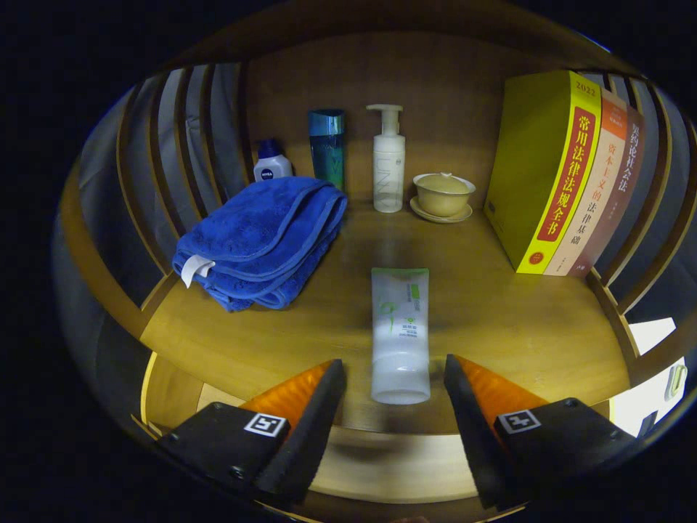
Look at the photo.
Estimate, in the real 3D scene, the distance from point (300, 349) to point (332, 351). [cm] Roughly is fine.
From point (300, 349) to point (332, 351) it is 3 centimetres.
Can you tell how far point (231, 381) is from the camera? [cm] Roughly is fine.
The estimated depth of point (231, 381) from the camera is 17 centimetres.
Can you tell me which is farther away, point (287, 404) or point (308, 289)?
Comparing point (308, 289) and point (287, 404), the more distant object is point (308, 289).
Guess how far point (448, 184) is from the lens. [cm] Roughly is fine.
The depth of point (448, 184) is 33 centimetres.
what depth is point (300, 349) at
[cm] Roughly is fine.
The distance from the camera to point (300, 349) is 19 centimetres.
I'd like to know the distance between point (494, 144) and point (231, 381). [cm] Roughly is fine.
Measured point to point, point (494, 144) and point (231, 381) are 49 centimetres apart.
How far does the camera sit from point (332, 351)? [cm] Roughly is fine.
Seen from the camera, point (332, 351) lies at a depth of 19 centimetres.
